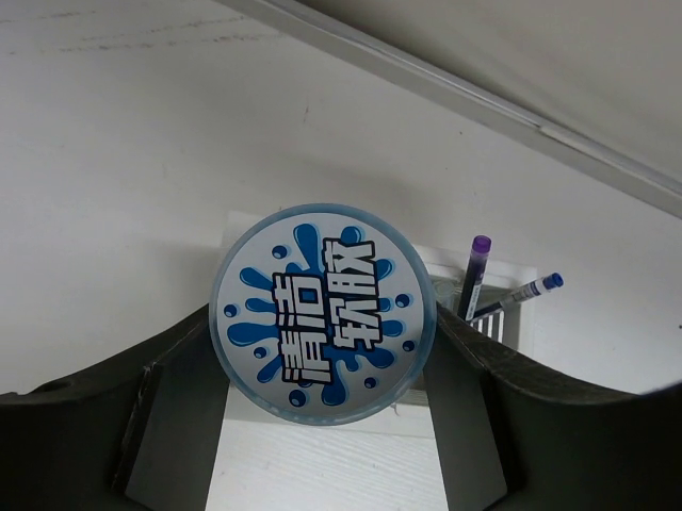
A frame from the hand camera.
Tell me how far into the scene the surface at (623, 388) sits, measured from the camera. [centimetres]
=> 40.1 cm.
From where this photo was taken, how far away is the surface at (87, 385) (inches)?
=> 2.9 in.
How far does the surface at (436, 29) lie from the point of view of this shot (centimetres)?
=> 39.2 cm.
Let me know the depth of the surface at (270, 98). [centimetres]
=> 36.8 cm.
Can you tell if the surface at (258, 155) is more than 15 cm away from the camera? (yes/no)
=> Yes.
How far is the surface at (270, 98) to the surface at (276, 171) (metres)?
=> 0.068 m.
